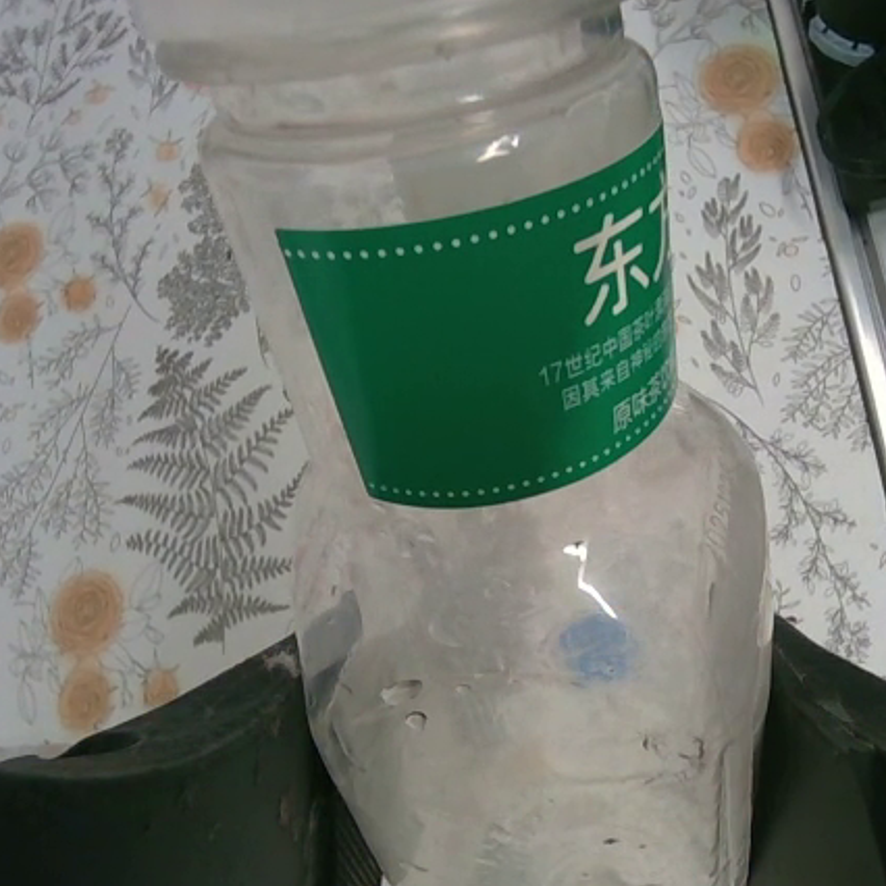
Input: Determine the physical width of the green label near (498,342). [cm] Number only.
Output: 3.0
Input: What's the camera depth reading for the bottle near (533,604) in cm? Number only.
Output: 7.9
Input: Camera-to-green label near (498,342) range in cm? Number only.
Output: 6.4
